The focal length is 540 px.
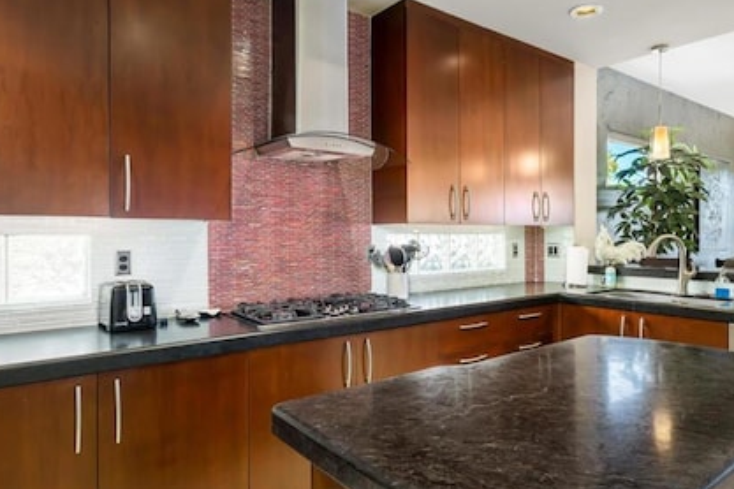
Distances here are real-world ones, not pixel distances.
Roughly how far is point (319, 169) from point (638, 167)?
2.95 meters

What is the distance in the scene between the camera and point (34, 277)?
225 centimetres

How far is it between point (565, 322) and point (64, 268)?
274cm

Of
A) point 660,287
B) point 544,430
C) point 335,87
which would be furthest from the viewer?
point 660,287

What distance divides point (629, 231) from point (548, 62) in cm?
165

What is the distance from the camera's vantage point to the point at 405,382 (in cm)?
138

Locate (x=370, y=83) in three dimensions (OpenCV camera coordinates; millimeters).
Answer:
(28, -966, 3218)

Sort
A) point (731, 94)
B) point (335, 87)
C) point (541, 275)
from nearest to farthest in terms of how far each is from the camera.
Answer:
point (335, 87)
point (541, 275)
point (731, 94)

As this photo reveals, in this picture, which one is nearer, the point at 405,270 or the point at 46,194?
the point at 46,194

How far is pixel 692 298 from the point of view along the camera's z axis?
3.10 meters

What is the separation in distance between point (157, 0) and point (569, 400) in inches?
82.7

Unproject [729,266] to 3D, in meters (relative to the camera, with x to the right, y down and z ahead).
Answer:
(2.84, 0.17, 4.03)

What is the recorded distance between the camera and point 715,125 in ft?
20.6

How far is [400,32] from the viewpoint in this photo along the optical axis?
3004 millimetres

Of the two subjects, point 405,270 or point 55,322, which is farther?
point 405,270

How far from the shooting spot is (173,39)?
2.23m

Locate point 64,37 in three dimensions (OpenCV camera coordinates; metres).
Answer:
(-1.08, -0.74, 1.98)

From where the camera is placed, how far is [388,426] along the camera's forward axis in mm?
1069

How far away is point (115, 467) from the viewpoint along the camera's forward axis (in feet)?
6.16

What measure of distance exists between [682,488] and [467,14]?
2934mm

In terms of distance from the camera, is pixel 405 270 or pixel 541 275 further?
pixel 541 275

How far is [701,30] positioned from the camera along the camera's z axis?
325 cm

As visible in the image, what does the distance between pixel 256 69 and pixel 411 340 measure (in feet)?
5.20
